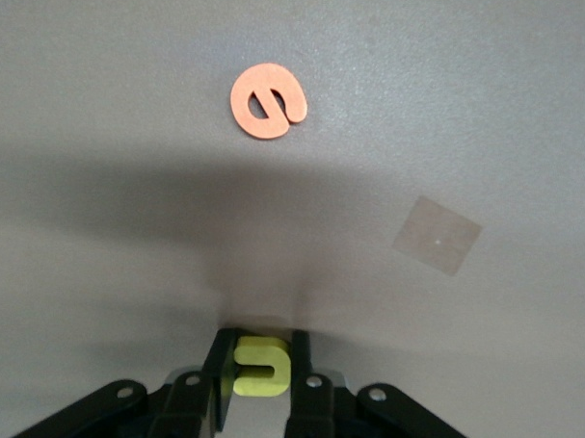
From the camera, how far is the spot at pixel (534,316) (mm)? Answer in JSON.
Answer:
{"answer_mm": 160}
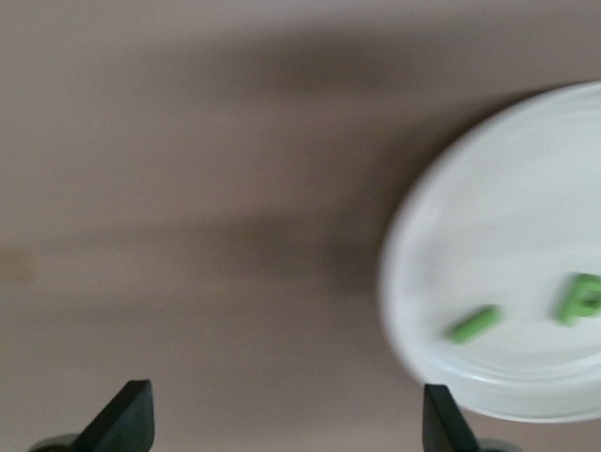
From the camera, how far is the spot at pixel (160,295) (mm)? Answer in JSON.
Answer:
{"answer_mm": 280}
